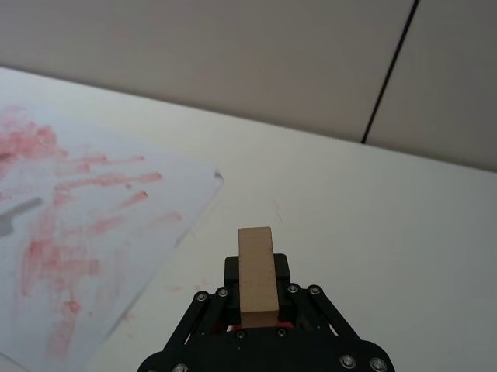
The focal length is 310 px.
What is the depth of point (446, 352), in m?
0.200
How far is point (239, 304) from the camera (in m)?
0.143
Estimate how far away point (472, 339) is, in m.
0.207
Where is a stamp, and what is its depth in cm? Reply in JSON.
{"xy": [256, 267], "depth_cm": 15.3}
